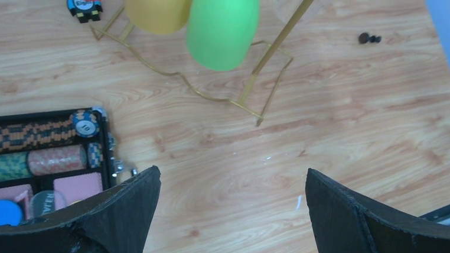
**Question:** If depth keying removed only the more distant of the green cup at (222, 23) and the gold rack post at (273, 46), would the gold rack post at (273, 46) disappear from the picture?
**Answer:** yes

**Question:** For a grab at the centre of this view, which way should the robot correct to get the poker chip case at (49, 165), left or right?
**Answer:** left

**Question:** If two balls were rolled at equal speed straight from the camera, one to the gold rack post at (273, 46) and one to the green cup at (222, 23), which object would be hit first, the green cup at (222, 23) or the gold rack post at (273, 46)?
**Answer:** the green cup

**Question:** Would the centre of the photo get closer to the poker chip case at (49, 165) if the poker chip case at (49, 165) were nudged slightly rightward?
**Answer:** yes

